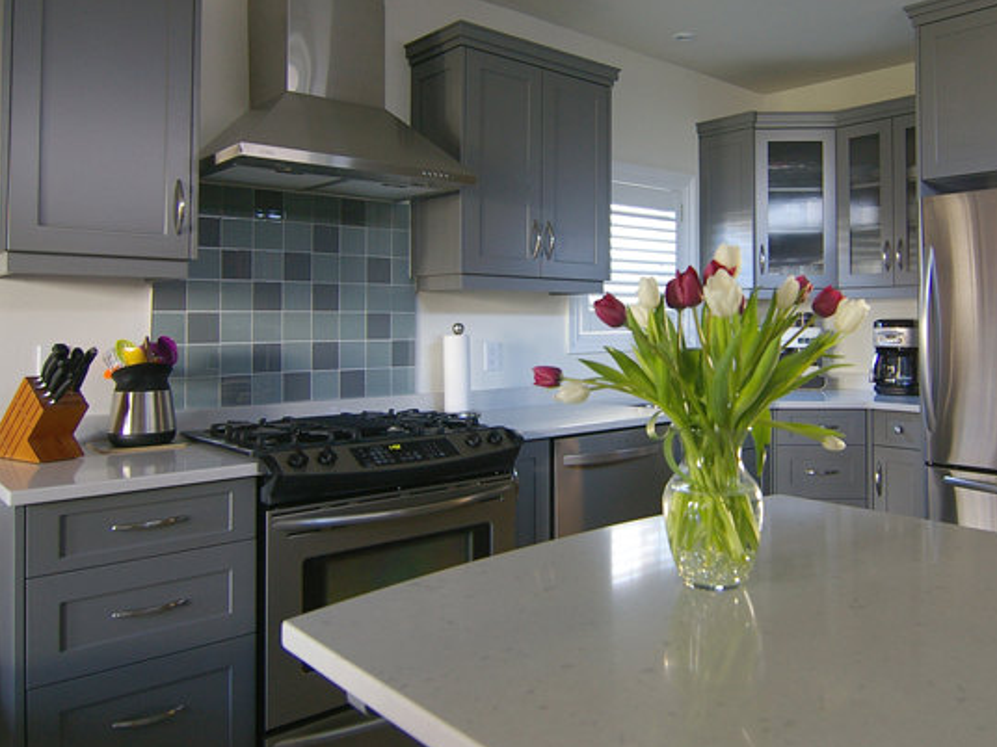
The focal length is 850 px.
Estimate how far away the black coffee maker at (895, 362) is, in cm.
409.4
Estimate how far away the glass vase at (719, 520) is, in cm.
119.9
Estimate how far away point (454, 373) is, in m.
3.16
